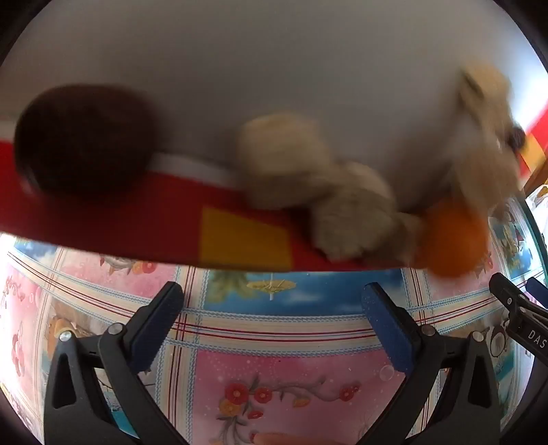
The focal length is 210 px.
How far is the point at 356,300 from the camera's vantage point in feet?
0.356

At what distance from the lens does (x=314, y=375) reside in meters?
0.085

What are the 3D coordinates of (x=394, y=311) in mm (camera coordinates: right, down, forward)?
(54, 38, 76)

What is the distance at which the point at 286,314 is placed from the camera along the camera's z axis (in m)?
0.105

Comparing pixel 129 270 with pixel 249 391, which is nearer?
pixel 249 391

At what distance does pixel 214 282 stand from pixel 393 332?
9.6 cm

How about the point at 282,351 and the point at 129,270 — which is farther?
the point at 129,270

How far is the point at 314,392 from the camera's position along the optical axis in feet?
0.260

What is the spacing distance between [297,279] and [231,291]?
3.8cm

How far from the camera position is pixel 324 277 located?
117 mm

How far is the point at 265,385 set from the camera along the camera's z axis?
0.270 ft

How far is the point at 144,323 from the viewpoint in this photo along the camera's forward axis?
67mm

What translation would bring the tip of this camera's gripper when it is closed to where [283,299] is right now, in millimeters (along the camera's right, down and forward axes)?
(7, 5, -21)

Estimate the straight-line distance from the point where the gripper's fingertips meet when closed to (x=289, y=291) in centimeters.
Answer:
2.1

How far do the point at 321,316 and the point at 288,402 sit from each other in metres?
0.050

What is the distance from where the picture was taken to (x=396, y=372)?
0.081 meters

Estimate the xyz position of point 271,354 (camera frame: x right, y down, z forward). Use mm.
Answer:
(0, 65, 92)

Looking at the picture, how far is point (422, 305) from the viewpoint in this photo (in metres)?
0.103

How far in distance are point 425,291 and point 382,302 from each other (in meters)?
0.057

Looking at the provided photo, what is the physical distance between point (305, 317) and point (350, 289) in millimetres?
31

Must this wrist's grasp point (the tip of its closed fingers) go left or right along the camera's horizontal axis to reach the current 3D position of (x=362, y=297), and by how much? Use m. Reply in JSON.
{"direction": "right", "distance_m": 0.052}

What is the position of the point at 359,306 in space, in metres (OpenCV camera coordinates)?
(0.050, 0.046, 0.106)

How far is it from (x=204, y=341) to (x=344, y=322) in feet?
0.248
